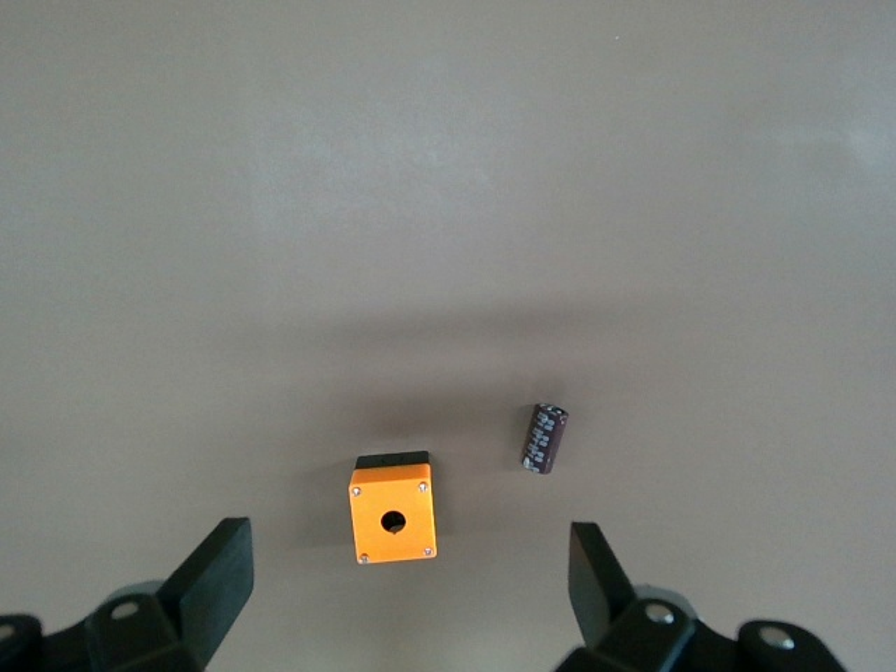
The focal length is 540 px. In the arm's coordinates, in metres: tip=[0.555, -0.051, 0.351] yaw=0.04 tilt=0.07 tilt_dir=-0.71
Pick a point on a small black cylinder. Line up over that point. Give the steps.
Small black cylinder: at (549, 419)
Spot straight below the gripper: (418, 341)
Error right in the image ≈ 0.122 m
Error up in the image ≈ -0.073 m
Image right, in the arm's axes = (cos(yaw), sin(yaw)) = (cos(0.04), sin(0.04)) = (0.999, 0.040)
Image up, in the arm's axes = (-sin(yaw), cos(yaw)) = (-0.040, 0.999)
Move = error right · image right + error up · image up = 0.122 · (0.999, 0.040) + (-0.073) · (-0.040, 0.999) = (0.125, -0.068) m
Goal = tip + move = (0.555, -0.051) + (0.125, -0.068) = (0.680, -0.119) m
Length of the move = √(0.125² + (-0.068)²) = 0.142 m
Already lined up (within 0.02 m)? 0.142 ≥ 0.02, so no
